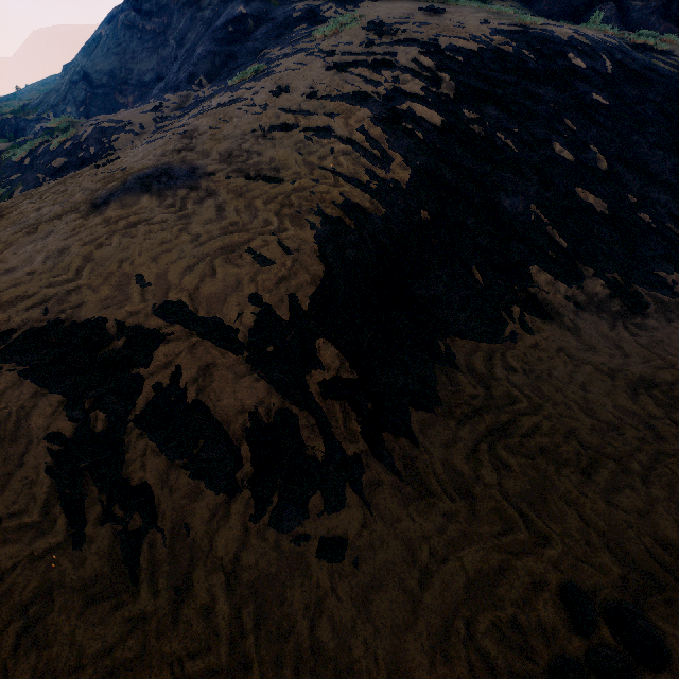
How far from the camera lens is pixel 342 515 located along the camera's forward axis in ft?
7.32

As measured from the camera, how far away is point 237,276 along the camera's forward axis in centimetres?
314

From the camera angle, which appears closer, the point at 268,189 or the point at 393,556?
the point at 393,556

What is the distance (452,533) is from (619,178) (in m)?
7.27

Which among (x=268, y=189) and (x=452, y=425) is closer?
(x=452, y=425)

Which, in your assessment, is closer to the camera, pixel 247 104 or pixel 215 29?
pixel 247 104

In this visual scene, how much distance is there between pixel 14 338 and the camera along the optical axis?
277 centimetres

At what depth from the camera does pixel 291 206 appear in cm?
402

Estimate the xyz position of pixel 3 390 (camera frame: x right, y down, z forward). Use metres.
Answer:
(-2.47, 0.38, 2.50)

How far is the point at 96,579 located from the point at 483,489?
2.59m

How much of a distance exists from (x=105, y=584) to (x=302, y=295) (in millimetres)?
2314

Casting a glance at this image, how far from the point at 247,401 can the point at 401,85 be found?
7.11 m

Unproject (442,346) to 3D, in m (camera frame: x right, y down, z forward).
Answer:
(1.20, 0.08, 3.93)

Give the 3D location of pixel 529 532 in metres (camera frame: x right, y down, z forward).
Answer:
(1.32, 1.34, 2.36)

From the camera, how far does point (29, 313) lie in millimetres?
2898

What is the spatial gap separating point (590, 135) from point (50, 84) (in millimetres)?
49206

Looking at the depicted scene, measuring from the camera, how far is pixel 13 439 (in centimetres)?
235

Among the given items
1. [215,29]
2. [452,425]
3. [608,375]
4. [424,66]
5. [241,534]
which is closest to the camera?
[241,534]

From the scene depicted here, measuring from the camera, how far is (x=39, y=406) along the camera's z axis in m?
2.45

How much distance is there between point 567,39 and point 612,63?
1205 millimetres

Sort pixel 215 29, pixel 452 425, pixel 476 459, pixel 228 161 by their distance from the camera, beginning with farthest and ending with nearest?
pixel 215 29, pixel 228 161, pixel 452 425, pixel 476 459

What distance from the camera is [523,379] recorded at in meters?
3.73

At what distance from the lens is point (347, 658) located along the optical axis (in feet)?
5.74
